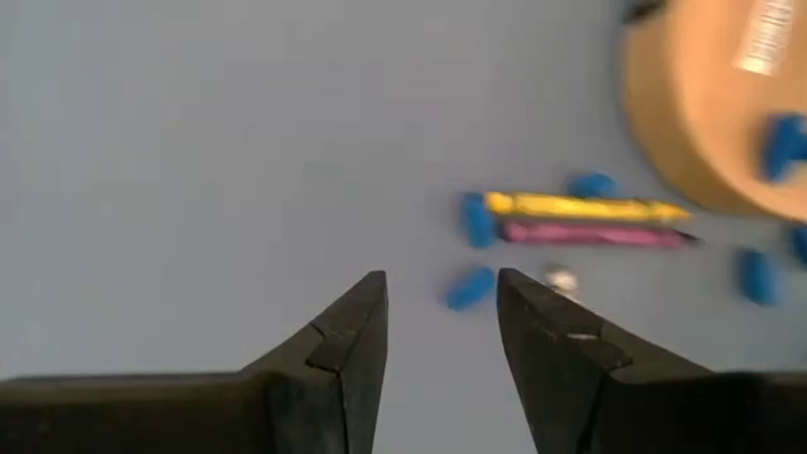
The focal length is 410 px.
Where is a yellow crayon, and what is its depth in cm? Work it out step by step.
Pixel: (547, 206)
Edge pixels: (485, 202), (690, 214)
Size in the image = sqrt((690 - 485)^2 + (214 - 202)^2) = 205 px
Real size: about 9.5 cm
Depth = focal length * real size / size in the image = 410 * 9.5 / 205 = 19.0 cm
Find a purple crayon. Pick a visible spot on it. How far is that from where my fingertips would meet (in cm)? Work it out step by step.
Where the fingertips would meet: at (442, 295), depth: about 10.9 cm
Purple crayon: at (520, 232), depth: about 17.9 cm
Ahead = object depth - fingertip depth = 17.9 - 10.9 = 7.0 cm
Right of the fingertips: about 4.0 cm
Down from the fingertips: about -1.5 cm
Straight-line distance = sqrt(ahead^2 + right^2 + down^2) = sqrt(7.0^2 + 4.0^2 + (-1.5)^2) = 8.2 cm
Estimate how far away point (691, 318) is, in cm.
19.4
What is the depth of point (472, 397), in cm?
19.0
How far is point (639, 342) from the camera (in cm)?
6.9
